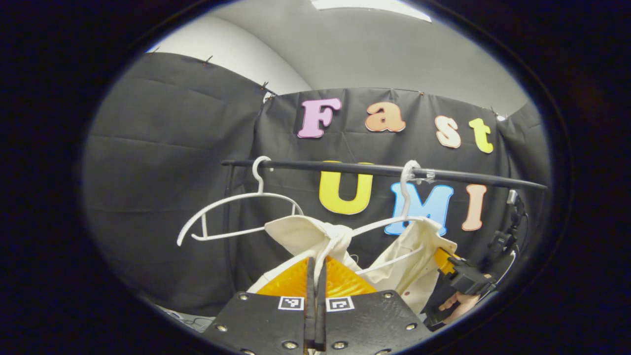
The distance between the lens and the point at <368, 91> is 89.3 cm.
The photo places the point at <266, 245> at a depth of 90.9 cm.
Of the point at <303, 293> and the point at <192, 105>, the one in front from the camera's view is the point at <303, 293>.
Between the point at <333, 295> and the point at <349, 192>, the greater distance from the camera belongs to the point at <349, 192>.
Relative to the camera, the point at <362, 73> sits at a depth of 193.1 cm.
